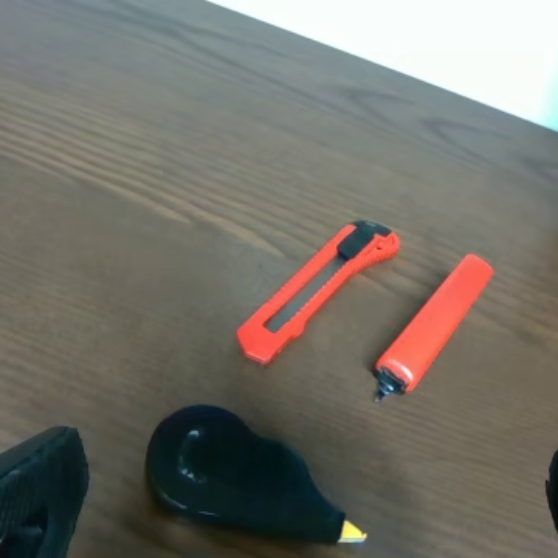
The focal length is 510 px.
What would you say the width of the marker is, in cm? Number only.
2.2

Find the depth of the marker. Answer in cm. Number only.
27.0

Compute the depth of the cutter in camera coordinates. Answer in cm. Number only.
29.4

